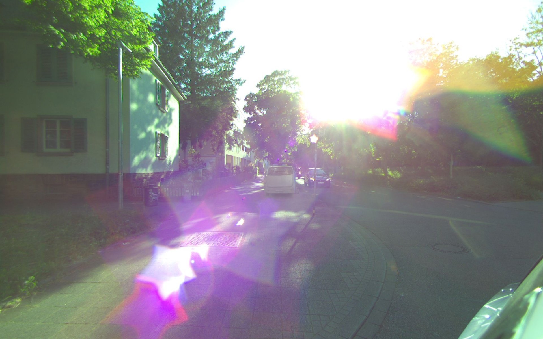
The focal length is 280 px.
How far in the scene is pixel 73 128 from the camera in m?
11.4

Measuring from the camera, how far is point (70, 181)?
1148cm

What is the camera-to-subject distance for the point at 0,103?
1118cm

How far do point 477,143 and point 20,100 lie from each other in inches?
887

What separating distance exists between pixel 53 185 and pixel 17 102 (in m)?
3.46

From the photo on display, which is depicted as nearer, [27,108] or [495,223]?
[495,223]

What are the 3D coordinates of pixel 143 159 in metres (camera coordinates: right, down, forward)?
(-5.97, -0.31, 13.48)

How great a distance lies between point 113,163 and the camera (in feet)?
38.4

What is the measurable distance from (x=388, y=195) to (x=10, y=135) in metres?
17.3

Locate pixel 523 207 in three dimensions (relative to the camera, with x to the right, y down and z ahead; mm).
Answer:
(9597, 1492, 10521)

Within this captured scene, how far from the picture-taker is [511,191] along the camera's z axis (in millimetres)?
12501

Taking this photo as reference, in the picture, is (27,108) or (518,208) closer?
(518,208)

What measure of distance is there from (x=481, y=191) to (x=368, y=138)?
14.7 meters

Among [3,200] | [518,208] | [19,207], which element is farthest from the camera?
[3,200]

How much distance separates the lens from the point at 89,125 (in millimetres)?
11584

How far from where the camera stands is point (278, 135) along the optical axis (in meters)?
22.4

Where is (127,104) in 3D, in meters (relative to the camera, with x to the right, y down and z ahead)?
(-5.88, -2.51, 11.77)

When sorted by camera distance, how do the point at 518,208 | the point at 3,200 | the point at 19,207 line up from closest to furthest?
the point at 19,207 < the point at 518,208 < the point at 3,200

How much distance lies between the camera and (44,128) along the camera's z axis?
1156 cm

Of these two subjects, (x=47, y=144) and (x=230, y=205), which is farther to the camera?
(x=47, y=144)

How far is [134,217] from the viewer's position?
286 inches

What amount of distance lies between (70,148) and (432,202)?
15259mm

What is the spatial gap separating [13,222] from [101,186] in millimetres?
4716
